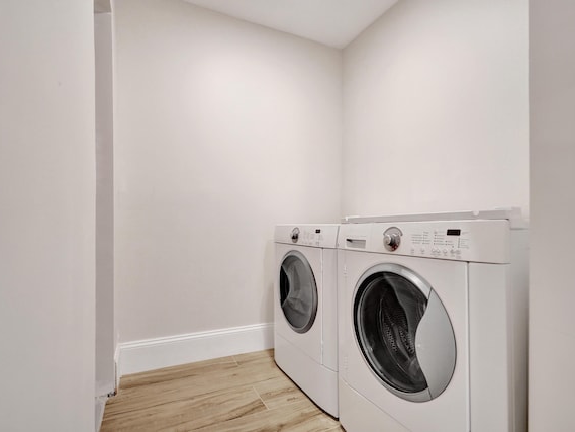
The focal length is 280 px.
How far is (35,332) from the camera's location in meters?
0.38

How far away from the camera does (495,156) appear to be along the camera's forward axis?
4.67ft

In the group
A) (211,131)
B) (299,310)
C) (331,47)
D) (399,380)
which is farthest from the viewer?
(331,47)

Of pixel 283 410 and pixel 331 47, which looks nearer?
pixel 283 410

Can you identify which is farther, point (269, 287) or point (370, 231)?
point (269, 287)

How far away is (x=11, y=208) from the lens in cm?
32

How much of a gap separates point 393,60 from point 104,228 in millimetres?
2063

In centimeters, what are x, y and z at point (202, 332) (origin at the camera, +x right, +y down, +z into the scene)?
(-56, 76, 185)

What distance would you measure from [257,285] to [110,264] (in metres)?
0.97

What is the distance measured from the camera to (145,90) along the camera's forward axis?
1734mm

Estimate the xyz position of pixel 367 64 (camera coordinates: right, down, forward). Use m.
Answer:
(0.60, -1.15, 2.18)

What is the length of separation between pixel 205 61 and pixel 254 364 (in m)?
2.02

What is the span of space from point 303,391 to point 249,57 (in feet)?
7.15

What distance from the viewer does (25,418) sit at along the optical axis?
344 mm

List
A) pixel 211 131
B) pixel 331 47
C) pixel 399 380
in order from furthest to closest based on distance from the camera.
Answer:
pixel 331 47 → pixel 211 131 → pixel 399 380

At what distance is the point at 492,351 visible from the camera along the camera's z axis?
2.55 ft

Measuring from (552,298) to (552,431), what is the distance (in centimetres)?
29

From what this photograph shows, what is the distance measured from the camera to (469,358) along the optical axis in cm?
82

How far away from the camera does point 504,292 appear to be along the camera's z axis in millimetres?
767

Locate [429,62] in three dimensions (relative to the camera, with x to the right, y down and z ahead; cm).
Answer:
(85, -92, 174)

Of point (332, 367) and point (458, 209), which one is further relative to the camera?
point (458, 209)

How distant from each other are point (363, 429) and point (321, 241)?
2.56 feet

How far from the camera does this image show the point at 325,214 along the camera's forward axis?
2.35 metres
